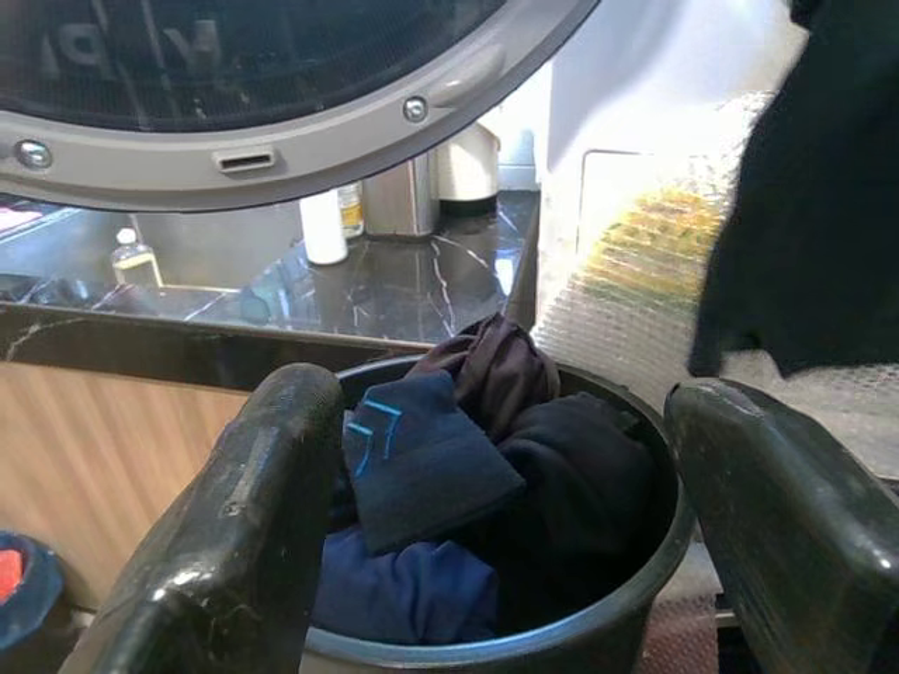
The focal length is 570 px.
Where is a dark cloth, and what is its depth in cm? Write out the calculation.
Pixel: (503, 375)
Edge pixels: (454, 339), (520, 412)
Apparent span = √((520 - 454)² + (412 - 339)²) = 98 px
Real span ≈ 6.3 cm
Distance = focal length × real span / apparent span = 570 × 6.3 / 98 = 36.6 cm
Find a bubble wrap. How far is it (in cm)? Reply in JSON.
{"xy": [620, 322], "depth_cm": 35.6}
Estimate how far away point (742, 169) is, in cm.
28.7
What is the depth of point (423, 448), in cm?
27.9
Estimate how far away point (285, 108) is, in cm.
19.9
